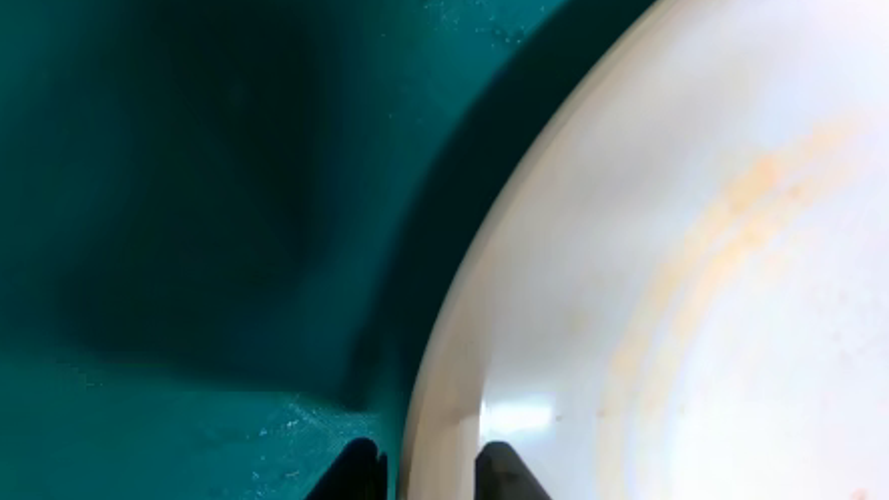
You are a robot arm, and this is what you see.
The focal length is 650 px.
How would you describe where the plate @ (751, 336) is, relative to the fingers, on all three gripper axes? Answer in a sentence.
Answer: Go 5.5 centimeters right, 1.0 centimeters up and 2.0 centimeters forward.
